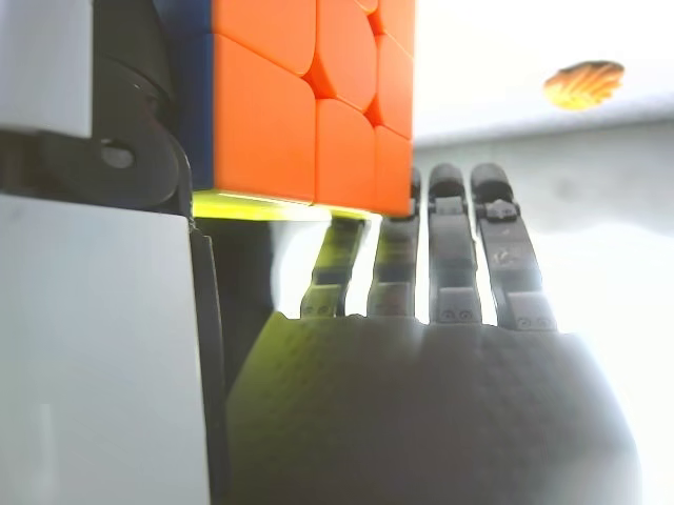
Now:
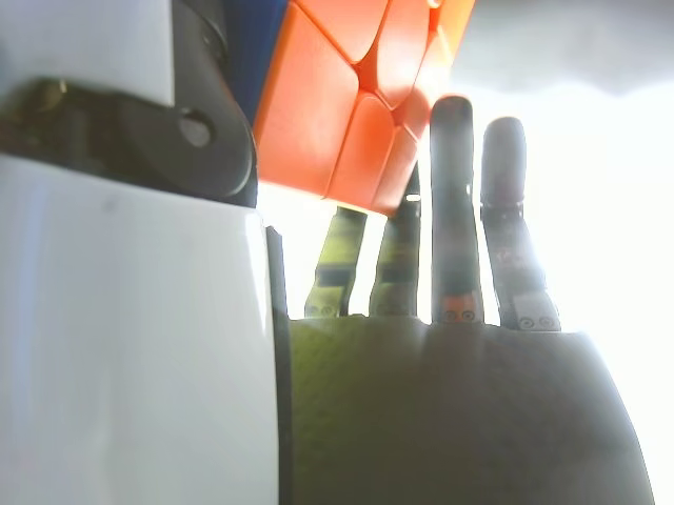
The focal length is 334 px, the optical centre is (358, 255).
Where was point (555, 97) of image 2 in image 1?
[603, 237]
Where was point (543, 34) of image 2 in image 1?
[583, 174]
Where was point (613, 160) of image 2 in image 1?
out of view
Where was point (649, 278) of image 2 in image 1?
out of view
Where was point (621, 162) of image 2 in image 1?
out of view
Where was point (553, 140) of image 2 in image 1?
[606, 282]
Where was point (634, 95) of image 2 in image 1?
out of view
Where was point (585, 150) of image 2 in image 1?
[645, 294]
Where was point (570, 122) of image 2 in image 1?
[624, 264]
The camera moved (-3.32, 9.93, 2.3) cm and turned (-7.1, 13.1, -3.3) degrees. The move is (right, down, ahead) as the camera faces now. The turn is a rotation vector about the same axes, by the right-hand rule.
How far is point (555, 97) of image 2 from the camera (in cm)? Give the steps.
In image 1: (603, 237)
Lens distortion: too large to triangulate
Depth by eye ≈ 28.5 cm
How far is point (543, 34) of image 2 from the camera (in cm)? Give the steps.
In image 1: (583, 174)
Lens distortion: too large to triangulate
Depth by eye ≈ 28.2 cm
